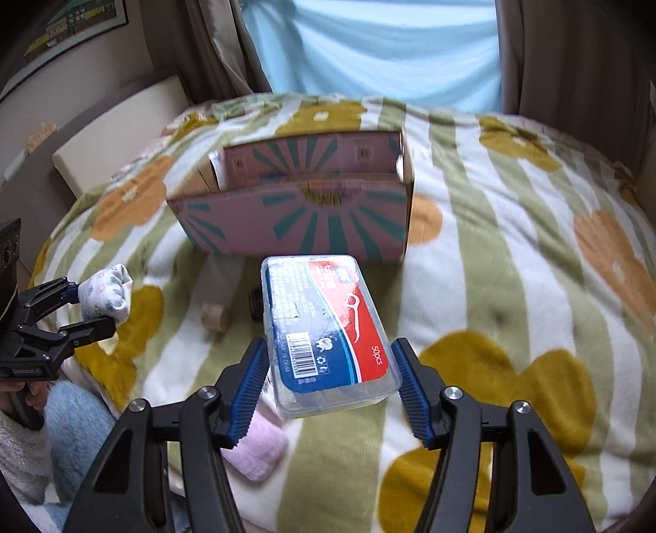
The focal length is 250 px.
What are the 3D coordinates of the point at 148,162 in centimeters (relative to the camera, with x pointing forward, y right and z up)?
(54.7, -53.2, 35.0)

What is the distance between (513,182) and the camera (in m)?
0.362

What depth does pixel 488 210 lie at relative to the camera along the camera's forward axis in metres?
0.314

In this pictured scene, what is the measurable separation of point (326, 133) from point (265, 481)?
17.12 inches

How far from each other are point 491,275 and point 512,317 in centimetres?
5.5

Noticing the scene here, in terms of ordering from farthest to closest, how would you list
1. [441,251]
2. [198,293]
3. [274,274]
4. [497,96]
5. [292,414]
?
1. [497,96]
2. [198,293]
3. [441,251]
4. [274,274]
5. [292,414]

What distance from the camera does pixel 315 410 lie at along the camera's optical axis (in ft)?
0.275

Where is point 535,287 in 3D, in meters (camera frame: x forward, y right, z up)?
(0.217, 0.237, -0.008)

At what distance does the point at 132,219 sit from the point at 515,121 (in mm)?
1150

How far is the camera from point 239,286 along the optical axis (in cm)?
32.4

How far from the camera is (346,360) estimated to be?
0.095m

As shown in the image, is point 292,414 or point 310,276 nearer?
point 292,414

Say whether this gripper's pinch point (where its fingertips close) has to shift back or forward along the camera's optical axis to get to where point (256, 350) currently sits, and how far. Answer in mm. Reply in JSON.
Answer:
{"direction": "back", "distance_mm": 27}

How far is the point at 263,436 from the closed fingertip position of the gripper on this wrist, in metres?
0.111

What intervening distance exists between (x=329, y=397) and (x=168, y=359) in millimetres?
281

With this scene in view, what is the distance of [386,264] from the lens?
28.8cm

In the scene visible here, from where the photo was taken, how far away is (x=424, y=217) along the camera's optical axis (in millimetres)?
325

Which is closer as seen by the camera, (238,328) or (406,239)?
(406,239)

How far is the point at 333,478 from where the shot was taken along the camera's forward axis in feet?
0.517

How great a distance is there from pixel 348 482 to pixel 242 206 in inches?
11.46

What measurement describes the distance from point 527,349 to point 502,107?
1.002 metres

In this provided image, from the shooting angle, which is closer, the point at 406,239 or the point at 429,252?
the point at 406,239

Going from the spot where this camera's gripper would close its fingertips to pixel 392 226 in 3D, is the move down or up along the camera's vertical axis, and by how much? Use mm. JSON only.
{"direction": "up", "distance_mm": 91}

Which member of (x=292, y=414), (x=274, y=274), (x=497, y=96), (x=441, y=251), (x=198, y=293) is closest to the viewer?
(x=292, y=414)

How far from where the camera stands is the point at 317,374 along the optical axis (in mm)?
90

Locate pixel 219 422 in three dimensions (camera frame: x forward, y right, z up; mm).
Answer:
(65, -34, -45)

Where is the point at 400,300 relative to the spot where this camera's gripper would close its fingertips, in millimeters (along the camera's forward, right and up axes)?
(132, 76, 15)
